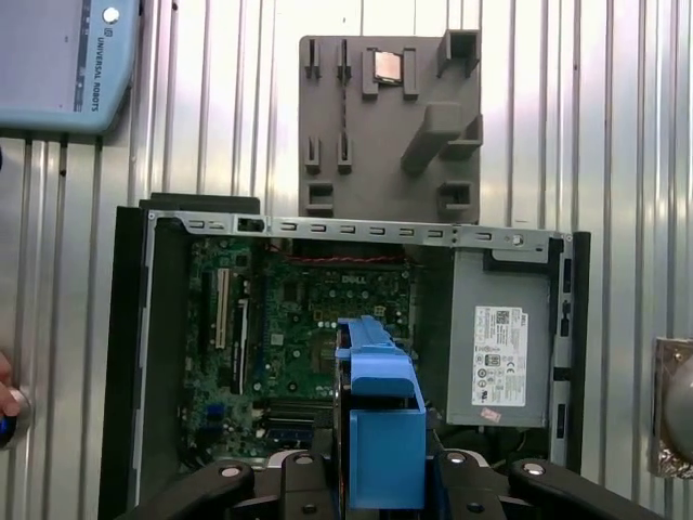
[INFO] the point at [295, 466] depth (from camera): 10.8 centimeters
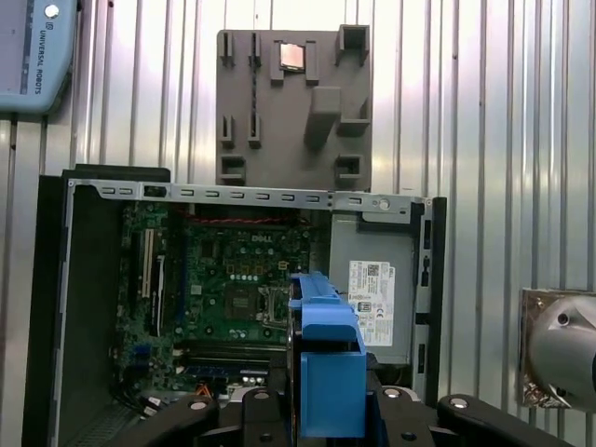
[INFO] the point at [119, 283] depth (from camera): 47.0 centimeters
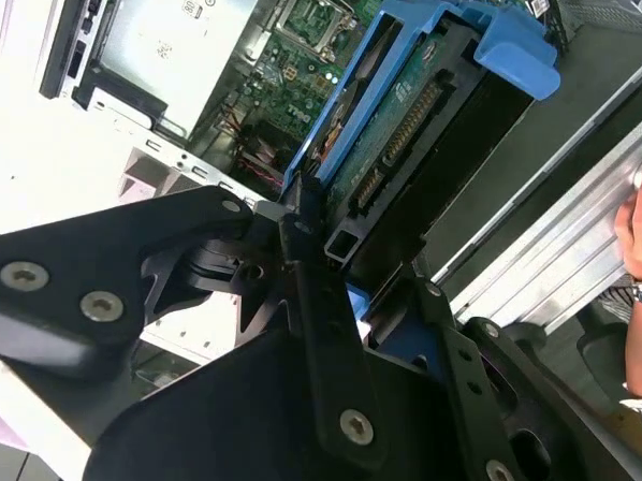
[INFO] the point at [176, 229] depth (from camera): 9.4 centimeters
